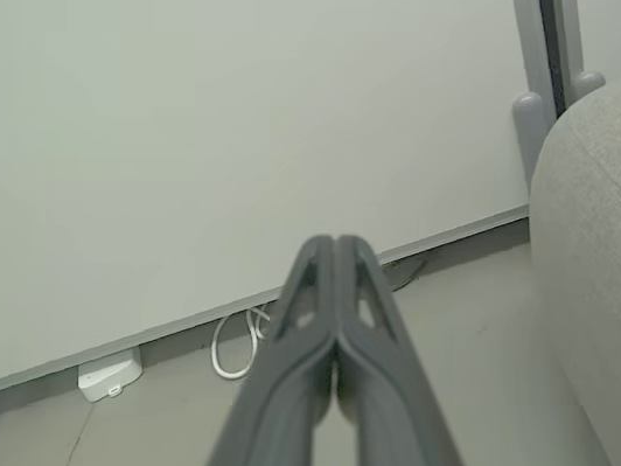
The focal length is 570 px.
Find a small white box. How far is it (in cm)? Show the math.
Position in the image: (113, 371)
Edges: (78, 386), (141, 366)
Size in pixels = sqrt((141 - 78)^2 + (386 - 366)^2) = 66 px
Real size: about 9.8 cm
Depth = focal length * real size / size in pixels = 570 * 9.8 / 66 = 84.6 cm
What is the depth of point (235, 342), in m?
0.887
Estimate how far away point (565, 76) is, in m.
0.709
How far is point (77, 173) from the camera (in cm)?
71.3
